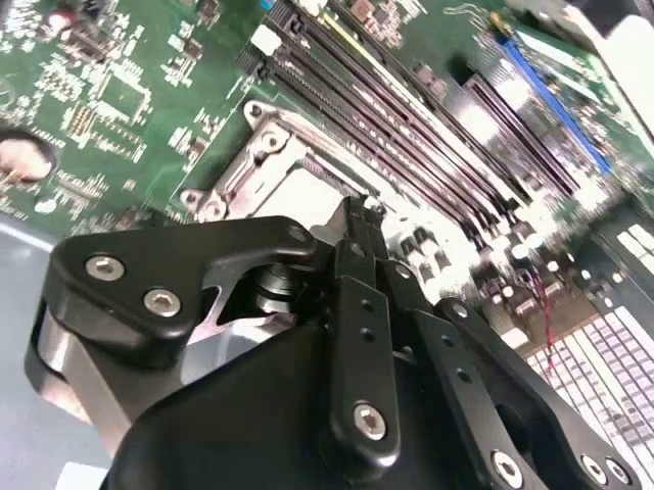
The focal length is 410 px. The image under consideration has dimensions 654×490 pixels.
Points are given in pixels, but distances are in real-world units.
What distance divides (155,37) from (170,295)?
4.81 inches

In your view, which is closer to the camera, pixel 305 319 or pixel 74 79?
pixel 305 319

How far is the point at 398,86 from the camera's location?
0.167m

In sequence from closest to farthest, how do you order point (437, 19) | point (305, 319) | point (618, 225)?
point (305, 319)
point (437, 19)
point (618, 225)

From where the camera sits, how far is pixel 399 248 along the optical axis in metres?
0.230

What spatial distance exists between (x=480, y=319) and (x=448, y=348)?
1.34 inches

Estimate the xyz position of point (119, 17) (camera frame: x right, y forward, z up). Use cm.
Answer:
(-7.6, 14.7, 8.2)

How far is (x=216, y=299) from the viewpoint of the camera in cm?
9.9

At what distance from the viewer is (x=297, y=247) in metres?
0.110

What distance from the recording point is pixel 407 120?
0.582ft

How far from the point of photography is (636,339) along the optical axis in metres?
0.208

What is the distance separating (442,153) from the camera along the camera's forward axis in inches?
7.47

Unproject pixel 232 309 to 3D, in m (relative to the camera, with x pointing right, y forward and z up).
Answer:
(-0.025, 0.108, -0.018)

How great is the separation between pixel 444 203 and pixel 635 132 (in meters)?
0.099

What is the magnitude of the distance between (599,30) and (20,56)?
0.192 meters

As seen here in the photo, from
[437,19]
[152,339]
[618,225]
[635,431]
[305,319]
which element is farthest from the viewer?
[618,225]

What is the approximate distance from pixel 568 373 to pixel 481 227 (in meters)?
0.100

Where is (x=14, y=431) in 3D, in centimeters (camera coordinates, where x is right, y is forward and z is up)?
(-12.9, 16.6, -7.9)

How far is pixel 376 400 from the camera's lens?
68mm

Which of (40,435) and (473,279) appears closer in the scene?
(40,435)

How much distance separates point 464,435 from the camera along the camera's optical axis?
6.8cm

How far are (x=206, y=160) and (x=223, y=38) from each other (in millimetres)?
54

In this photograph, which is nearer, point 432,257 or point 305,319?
point 305,319
